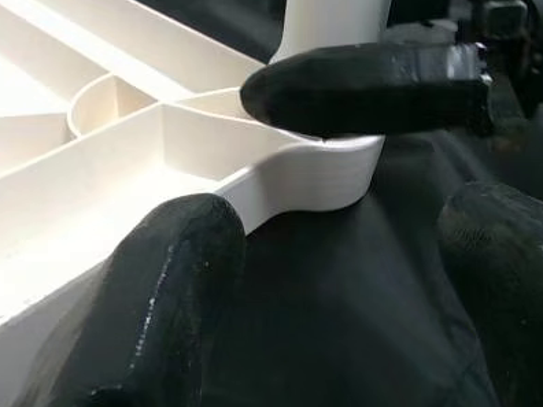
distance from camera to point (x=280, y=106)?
145 mm
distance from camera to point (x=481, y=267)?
81 mm
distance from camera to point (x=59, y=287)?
129 mm
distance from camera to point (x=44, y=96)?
253 mm
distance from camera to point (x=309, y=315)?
177 mm
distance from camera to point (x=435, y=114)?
141 mm
